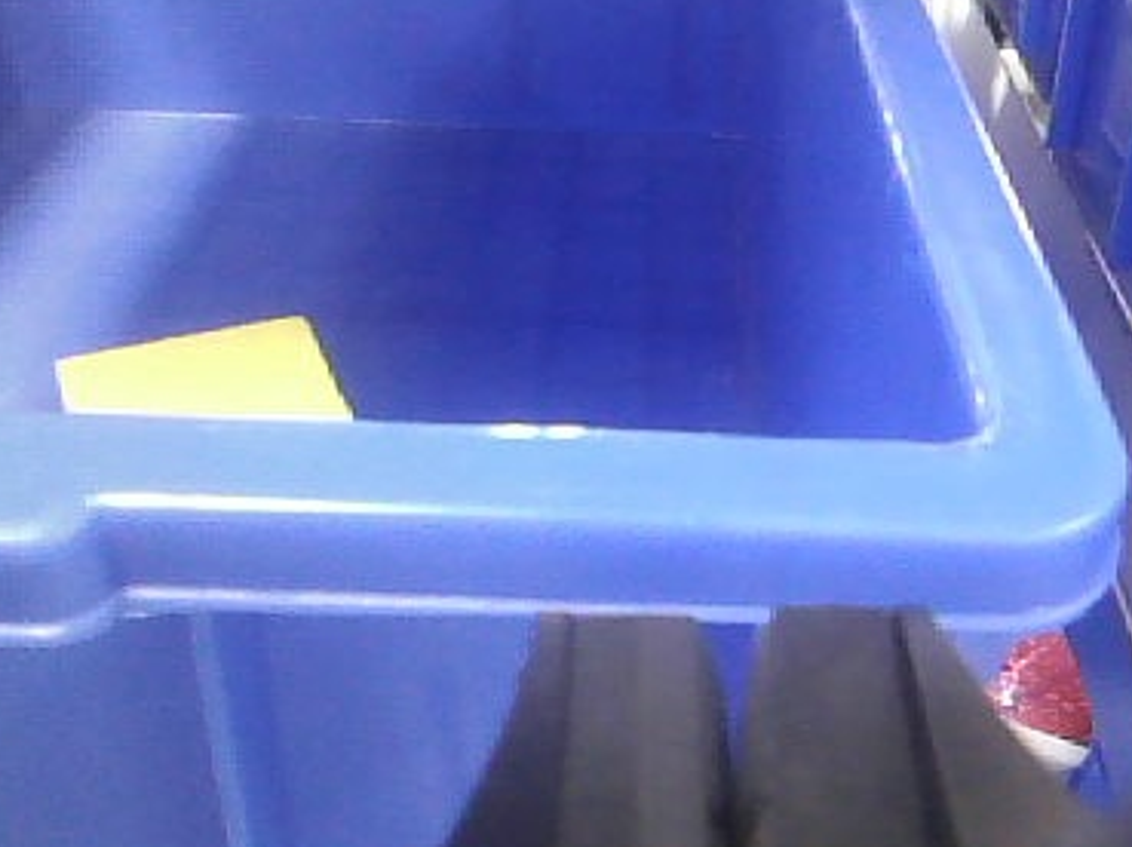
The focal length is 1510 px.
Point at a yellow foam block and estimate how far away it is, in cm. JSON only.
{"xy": [256, 369], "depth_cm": 36.3}
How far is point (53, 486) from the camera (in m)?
0.152
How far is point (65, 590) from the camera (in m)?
0.151
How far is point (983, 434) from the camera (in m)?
0.175
